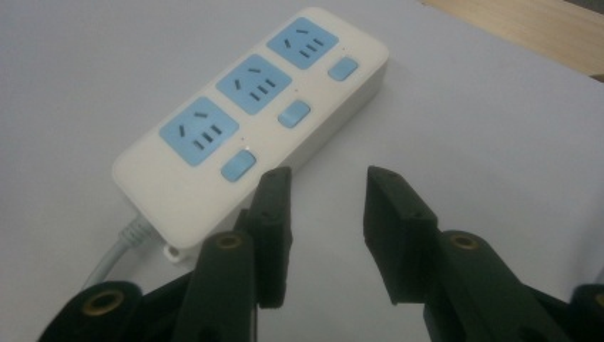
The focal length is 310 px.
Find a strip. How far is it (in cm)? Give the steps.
Location: (248, 124)
Edges: (144, 216), (362, 33)
Span in the image = sqrt((362 - 144)**2 + (216 - 33)**2) = 285 px
True span ~ 16.4 cm
Distance from the camera = focal length * true span / span in the image = 310 * 16.4 / 285 = 17.8 cm
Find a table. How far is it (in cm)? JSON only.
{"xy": [86, 57], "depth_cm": 23.8}
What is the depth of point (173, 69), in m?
0.228
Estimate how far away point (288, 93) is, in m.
0.177
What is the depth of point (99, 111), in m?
0.215
